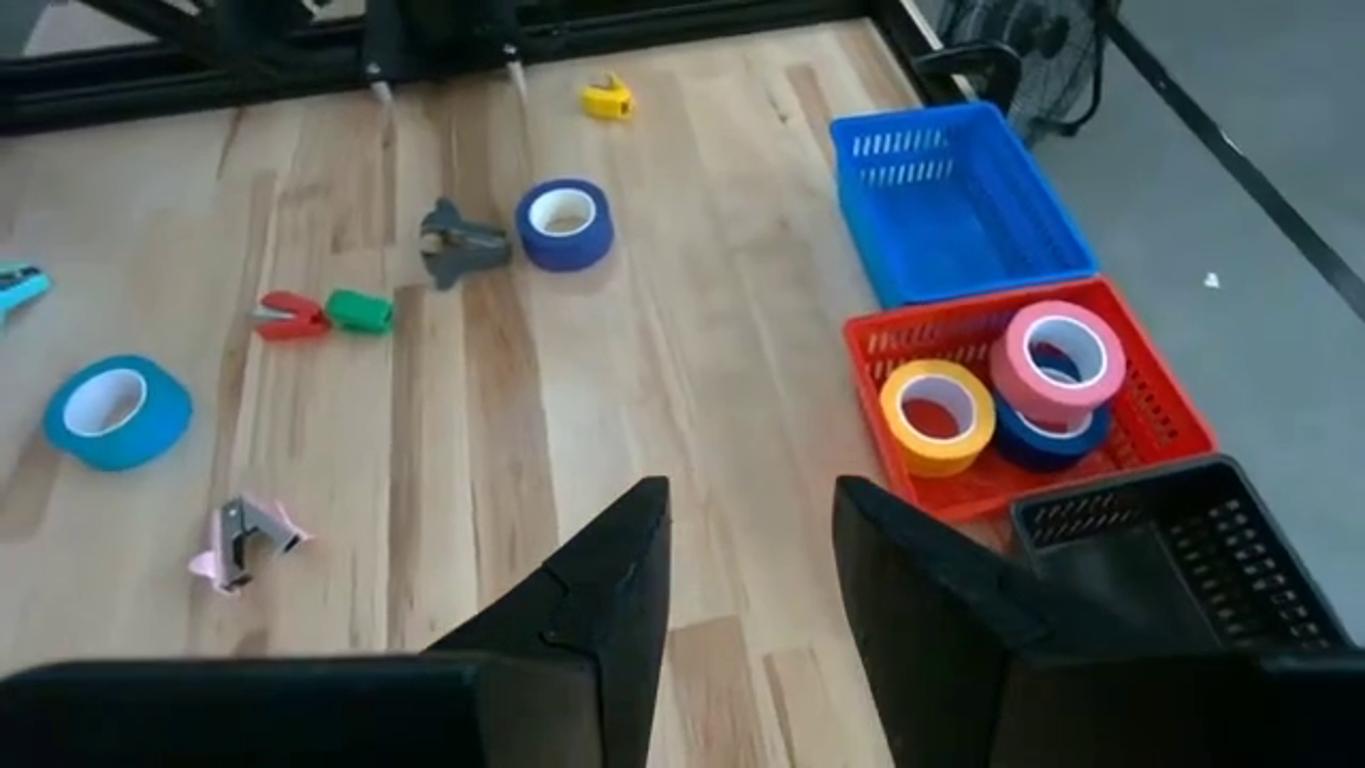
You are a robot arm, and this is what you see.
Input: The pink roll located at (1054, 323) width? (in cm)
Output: Roughly 6.0 centimetres.
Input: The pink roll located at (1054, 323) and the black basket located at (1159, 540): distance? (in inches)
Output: Around 4.8 inches.
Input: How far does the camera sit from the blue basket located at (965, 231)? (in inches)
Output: Its depth is about 18.4 inches.
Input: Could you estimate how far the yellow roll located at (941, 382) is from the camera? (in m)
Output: It's roughly 0.379 metres from the lens.
